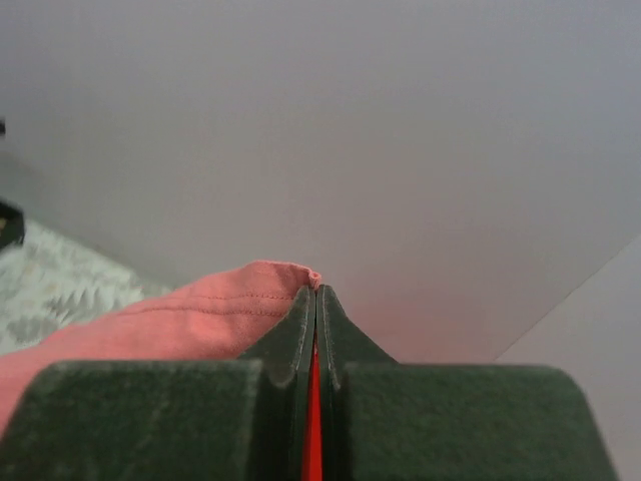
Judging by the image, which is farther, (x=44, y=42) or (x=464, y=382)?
(x=44, y=42)

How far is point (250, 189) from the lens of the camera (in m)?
0.63

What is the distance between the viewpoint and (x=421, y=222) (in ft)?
1.88

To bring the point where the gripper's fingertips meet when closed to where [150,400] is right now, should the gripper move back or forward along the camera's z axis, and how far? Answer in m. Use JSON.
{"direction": "back", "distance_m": 0.117}

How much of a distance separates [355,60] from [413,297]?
37.2 centimetres

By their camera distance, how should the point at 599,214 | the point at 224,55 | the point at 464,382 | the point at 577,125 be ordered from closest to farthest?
1. the point at 464,382
2. the point at 577,125
3. the point at 599,214
4. the point at 224,55

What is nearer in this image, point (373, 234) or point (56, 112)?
point (373, 234)

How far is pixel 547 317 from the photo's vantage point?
0.58 metres

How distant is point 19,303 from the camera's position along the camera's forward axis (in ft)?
2.04

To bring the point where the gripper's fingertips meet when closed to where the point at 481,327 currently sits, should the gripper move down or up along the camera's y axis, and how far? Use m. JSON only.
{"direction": "down", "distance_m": 0.115}

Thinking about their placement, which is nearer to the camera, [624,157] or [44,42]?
[624,157]

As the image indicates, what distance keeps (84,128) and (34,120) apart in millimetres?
108

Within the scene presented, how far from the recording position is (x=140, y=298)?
2.307 feet

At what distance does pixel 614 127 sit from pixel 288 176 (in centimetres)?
40.9

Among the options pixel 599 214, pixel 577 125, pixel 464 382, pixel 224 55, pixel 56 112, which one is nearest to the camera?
pixel 464 382

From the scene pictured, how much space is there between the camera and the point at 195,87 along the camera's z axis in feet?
1.85

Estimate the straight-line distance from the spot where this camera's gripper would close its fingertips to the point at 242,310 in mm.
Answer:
31

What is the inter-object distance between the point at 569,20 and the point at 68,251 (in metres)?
0.82

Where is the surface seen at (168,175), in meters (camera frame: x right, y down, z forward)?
(-0.257, -0.116, 0.662)

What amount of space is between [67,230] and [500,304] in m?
0.79

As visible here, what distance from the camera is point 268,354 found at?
0.08m

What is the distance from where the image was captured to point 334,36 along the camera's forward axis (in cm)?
47.3

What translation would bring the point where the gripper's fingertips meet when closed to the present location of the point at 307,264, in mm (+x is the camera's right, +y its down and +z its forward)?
(-21, 14, 529)

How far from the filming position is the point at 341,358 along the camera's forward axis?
8.2 cm

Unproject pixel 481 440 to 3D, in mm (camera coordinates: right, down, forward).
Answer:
(12, 15, 30)

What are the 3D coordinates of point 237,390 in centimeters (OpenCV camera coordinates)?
(-0.7, 1.2, 3.3)

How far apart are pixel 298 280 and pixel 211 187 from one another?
53.9 centimetres
